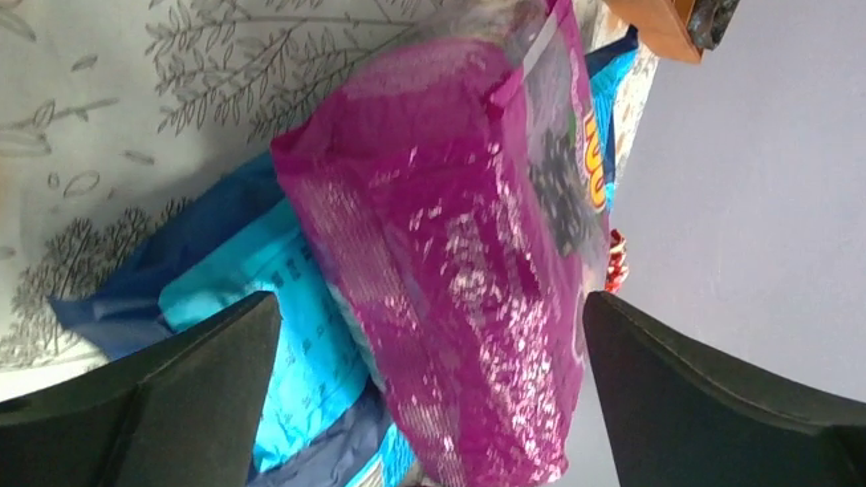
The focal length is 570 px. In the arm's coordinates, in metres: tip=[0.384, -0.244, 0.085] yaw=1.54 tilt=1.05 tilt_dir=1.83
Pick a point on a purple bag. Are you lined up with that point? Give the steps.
Purple bag: pixel (440, 163)
Going straight down, the gripper lands at: (433, 295)
Gap right in the image: about 0.003 m
Gap up in the image: about 0.038 m
Image right, in the arm's axes = (cos(yaw), sin(yaw)) = (cos(1.54), sin(1.54)) = (0.031, 1.000)
Image up, in the arm's axes = (-sin(yaw), cos(yaw)) = (-1.000, 0.031)
Move = gap right * image right + gap up * image up = 0.003 * (0.031, 1.000) + 0.038 * (-1.000, 0.031) = (-0.038, 0.004) m
Goal = tip + move = (0.384, -0.244) + (-0.038, 0.004) = (0.346, -0.240) m
Length of the move = sqrt((-0.038)^2 + 0.004^2) = 0.038 m
Lined up (within 0.02 m)? 0.038 >= 0.02, so no
